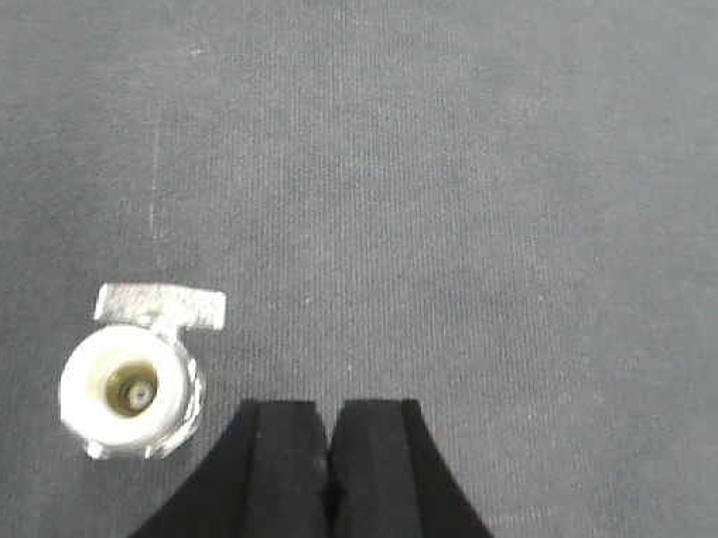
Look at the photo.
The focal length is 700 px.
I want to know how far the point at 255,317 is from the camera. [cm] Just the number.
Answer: 31
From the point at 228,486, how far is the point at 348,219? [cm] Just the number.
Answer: 25
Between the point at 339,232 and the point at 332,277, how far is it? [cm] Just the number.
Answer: 2
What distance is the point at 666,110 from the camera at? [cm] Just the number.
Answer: 38
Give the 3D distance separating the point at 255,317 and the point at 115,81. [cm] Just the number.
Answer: 13
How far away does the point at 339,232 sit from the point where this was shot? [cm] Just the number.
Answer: 33
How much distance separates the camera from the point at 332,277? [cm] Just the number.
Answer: 32
